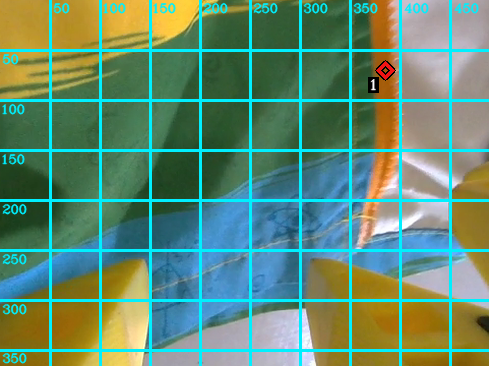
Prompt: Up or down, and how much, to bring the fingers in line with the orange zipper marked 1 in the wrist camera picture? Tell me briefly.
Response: 35mm up in the tool frame.

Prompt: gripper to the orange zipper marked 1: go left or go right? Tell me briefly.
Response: Right, that's it.

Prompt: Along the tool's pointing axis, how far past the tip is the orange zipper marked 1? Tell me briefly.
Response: About 50mm, forward only.

